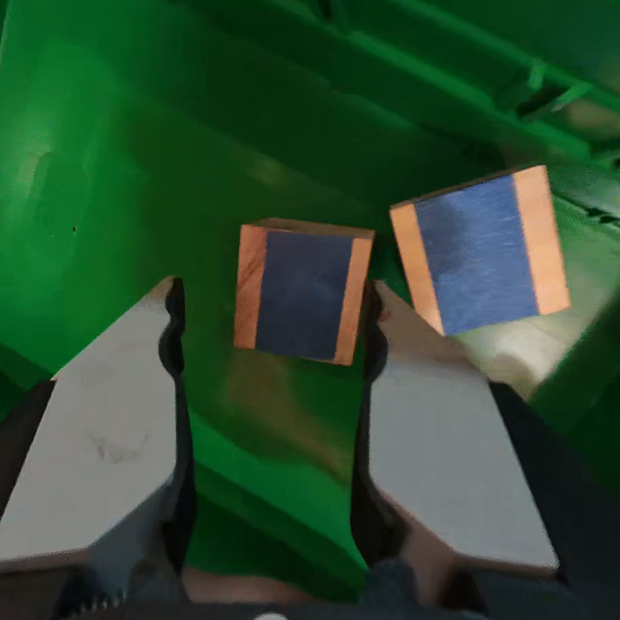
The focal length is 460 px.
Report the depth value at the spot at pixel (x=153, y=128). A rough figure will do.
17 cm
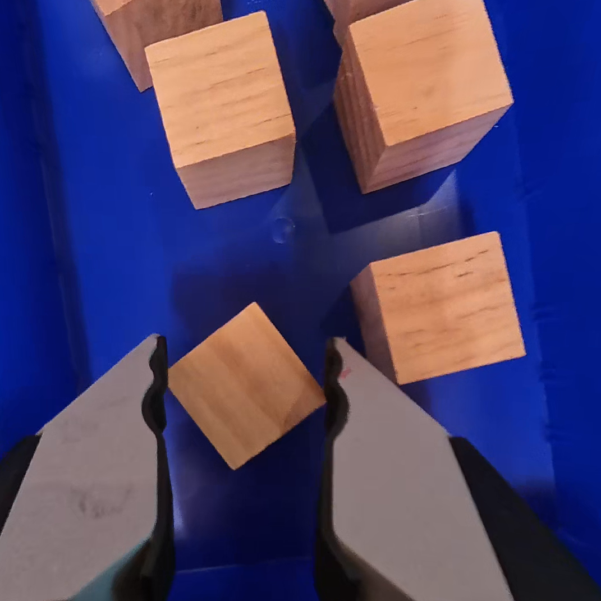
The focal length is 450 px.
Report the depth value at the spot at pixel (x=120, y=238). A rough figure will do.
18 cm
